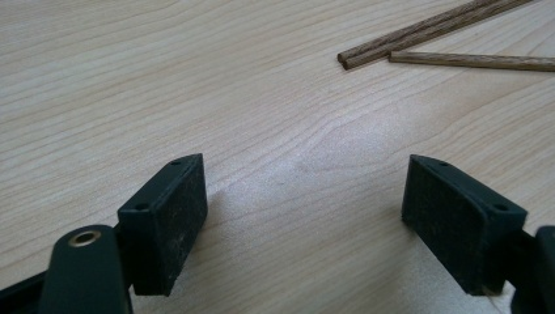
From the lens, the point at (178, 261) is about 7.3 cm away.
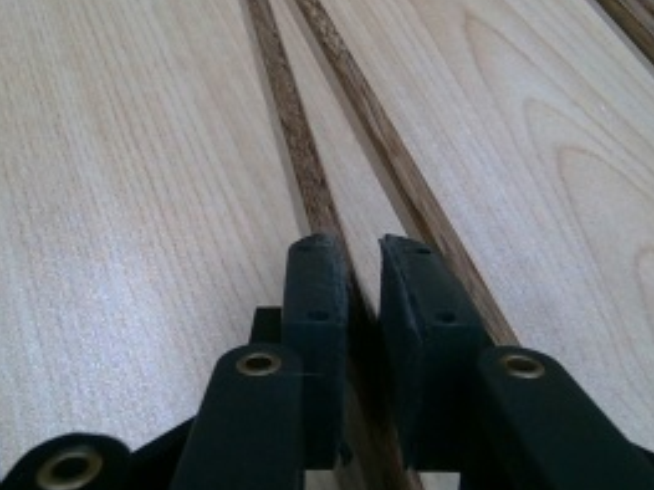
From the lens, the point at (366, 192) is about 12.5 cm away.
